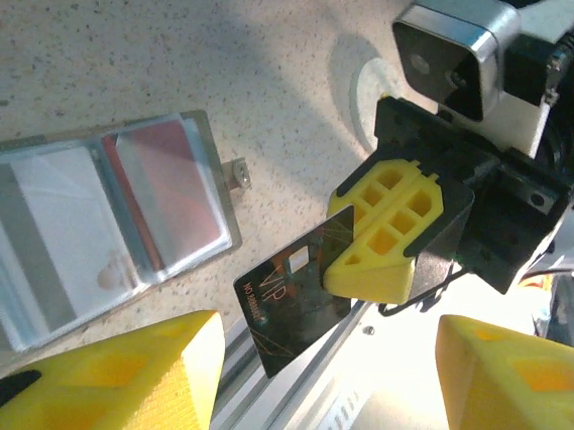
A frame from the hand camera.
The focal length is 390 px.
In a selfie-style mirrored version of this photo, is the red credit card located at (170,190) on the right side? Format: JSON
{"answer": "yes"}

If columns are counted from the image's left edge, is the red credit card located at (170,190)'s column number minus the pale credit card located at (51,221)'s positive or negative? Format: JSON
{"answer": "positive"}

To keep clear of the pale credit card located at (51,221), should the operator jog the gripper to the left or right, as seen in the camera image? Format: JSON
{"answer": "right"}

